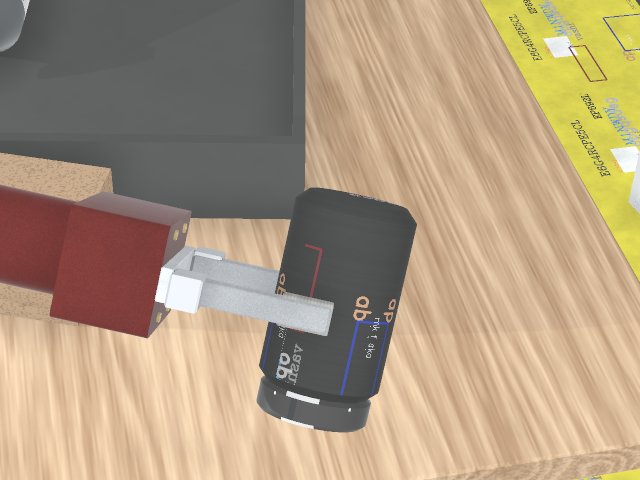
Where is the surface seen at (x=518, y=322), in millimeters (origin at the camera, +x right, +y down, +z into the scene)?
(146, 61, 1035)

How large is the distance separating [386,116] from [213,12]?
0.732 ft

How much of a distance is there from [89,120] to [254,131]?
0.142 meters

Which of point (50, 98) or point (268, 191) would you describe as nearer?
point (268, 191)

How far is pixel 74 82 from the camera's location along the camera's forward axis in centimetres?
124.5

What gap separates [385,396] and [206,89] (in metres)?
0.386

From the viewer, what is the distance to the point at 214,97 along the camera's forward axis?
1232 millimetres

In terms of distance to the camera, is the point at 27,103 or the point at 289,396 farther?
the point at 27,103

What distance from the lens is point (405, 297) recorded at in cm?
105.2

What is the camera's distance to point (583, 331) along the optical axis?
1.029 metres

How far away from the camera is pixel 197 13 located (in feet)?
4.374

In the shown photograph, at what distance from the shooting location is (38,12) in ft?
4.358

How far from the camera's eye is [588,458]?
0.949 m

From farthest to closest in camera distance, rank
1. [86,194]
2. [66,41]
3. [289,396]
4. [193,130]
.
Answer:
[66,41]
[193,130]
[86,194]
[289,396]

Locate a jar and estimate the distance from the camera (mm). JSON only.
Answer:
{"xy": [364, 293], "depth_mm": 682}

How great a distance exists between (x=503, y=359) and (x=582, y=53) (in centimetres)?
175.9

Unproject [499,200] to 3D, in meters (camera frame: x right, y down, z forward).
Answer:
(0.145, -0.032, 1.140)

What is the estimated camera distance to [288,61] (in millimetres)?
1277
